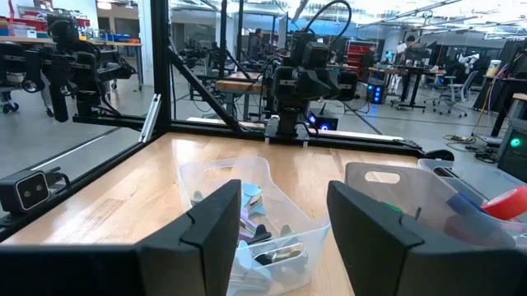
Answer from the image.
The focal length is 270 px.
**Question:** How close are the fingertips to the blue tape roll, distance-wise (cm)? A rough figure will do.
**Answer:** 35

